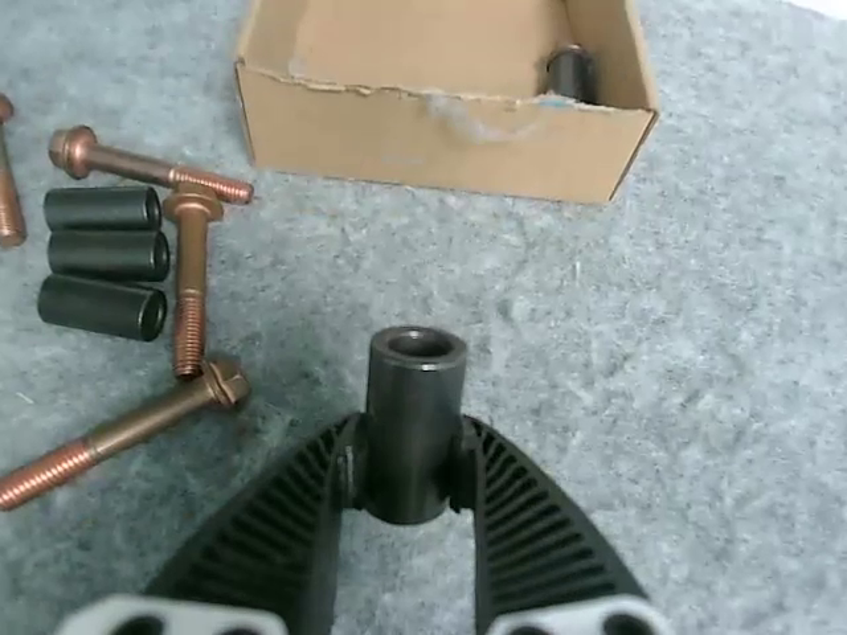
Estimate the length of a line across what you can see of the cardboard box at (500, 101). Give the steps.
Real size ≈ 15.4 cm
Edge pixels: (241, 101), (655, 101)
Apparent size = 655 - 241 = 414 px
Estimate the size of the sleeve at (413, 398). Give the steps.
Real size ≈ 4.2 cm
Edge pixels: (403, 524), (420, 325)
Apparent size = √((420 - 403)² + (524 - 325)²) = 200 px
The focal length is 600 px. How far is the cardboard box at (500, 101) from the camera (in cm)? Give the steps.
Depth = focal length · real size / apparent size = 600 · 15.4 / 414 = 22.3 cm
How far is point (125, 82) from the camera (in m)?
0.264
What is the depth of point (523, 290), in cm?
23.4
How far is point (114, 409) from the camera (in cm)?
18.9
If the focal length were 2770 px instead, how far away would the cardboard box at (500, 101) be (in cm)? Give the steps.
Depth = focal length · real size / apparent size = 2770 · 15.4 / 414 = 103.0 cm
